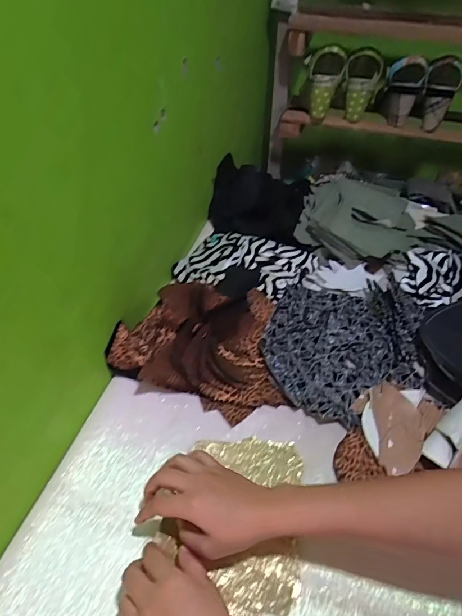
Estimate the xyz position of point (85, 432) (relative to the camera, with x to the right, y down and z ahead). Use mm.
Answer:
(-181, 155, 500)

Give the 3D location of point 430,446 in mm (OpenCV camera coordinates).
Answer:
(234, 162, 471)

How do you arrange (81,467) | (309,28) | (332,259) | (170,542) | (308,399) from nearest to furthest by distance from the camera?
(170,542)
(81,467)
(308,399)
(332,259)
(309,28)

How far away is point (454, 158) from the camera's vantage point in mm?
1197

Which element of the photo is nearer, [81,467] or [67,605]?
[67,605]

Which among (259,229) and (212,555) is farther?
(259,229)

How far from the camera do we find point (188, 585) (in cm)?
32.8

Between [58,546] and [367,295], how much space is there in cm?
54.6

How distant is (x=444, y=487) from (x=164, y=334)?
13.47 inches

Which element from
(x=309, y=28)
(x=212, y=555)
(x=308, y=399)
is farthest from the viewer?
(x=309, y=28)

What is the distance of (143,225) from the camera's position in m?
0.69

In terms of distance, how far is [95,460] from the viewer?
18.80 inches

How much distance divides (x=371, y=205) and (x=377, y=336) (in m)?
0.31

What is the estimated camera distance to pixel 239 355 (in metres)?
0.58

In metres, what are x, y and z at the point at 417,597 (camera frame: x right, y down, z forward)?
(0.183, 0.284, 0.395)

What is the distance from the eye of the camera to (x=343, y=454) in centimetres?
48.5

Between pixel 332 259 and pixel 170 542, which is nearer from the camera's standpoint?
pixel 170 542

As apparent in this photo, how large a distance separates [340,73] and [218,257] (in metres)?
0.58

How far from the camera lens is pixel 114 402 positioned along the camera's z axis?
0.53m

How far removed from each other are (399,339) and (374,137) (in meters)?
0.65

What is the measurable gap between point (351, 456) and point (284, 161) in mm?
1091

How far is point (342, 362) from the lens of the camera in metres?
0.57

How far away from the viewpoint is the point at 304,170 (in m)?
1.36
